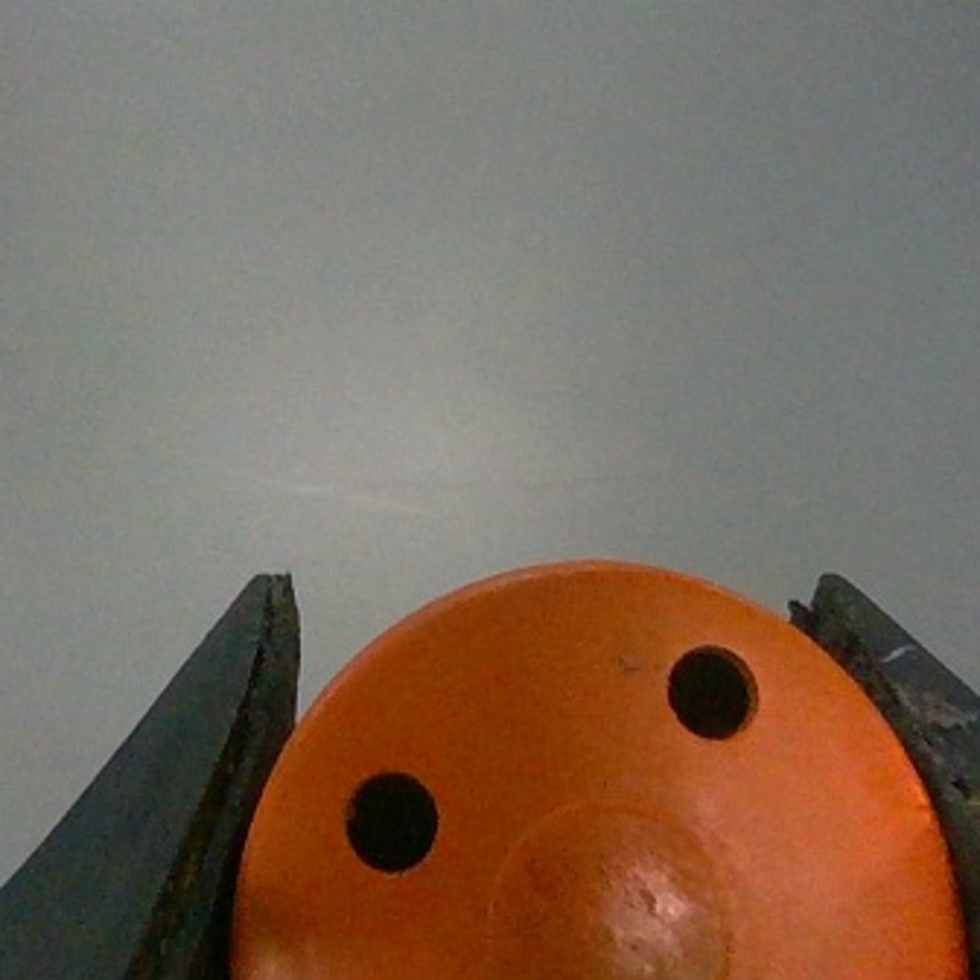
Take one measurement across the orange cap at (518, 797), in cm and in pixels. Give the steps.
True span: about 4.4 cm
Edge pixels: (263, 797), (926, 797)
Span in pixels = 926 - 263 = 663 px
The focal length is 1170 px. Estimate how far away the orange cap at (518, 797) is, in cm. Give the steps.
Depth = focal length * true span / span in pixels = 1170 * 4.4 / 663 = 7.8 cm
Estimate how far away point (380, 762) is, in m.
0.07
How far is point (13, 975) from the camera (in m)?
0.06
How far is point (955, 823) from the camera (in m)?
0.08
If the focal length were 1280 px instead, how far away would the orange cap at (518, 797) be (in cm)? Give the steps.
Depth = focal length * true span / span in pixels = 1280 * 4.4 / 663 = 8.5 cm
